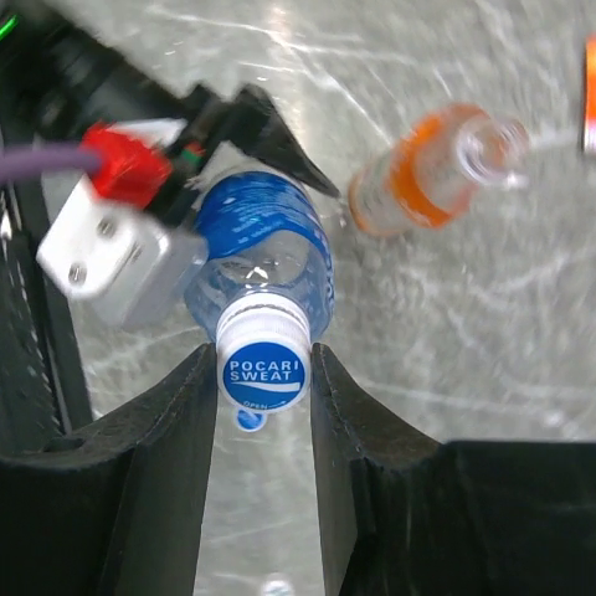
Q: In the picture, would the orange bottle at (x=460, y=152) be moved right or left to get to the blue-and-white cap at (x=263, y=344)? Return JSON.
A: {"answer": "left"}
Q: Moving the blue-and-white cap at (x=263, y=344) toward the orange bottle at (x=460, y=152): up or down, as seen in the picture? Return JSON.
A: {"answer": "up"}
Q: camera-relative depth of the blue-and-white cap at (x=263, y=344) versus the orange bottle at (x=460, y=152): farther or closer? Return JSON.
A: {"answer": "closer"}
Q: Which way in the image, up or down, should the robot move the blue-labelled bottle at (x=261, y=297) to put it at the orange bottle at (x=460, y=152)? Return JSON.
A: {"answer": "up"}
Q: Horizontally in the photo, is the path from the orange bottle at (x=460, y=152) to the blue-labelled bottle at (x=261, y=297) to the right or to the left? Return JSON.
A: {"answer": "left"}
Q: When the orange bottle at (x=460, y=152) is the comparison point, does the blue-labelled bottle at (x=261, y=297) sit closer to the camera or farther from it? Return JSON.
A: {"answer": "closer"}
